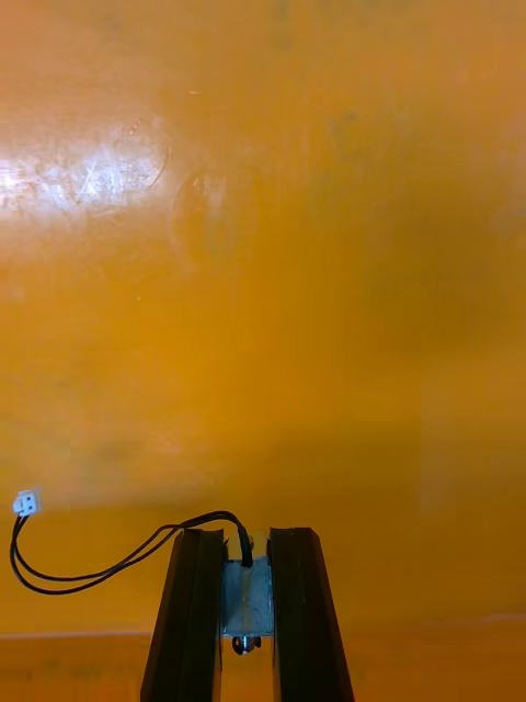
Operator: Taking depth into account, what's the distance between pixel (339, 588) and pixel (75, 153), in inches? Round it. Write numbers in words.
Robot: Six inches
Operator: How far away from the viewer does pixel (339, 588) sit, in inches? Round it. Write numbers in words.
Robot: Six inches
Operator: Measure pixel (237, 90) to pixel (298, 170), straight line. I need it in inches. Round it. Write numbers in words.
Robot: One inch
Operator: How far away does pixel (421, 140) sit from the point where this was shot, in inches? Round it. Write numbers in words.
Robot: Four inches
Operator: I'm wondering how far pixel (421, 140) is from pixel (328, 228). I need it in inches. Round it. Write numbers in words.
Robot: One inch
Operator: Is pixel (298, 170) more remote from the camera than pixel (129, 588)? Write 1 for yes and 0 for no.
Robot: 0
